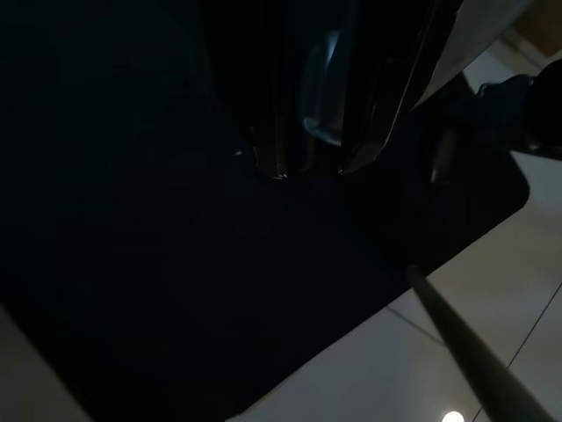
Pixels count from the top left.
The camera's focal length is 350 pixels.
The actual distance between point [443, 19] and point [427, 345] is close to 732 mm.
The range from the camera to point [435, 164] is 661 mm.
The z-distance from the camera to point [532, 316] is 707 mm.
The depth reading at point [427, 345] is 682 mm.
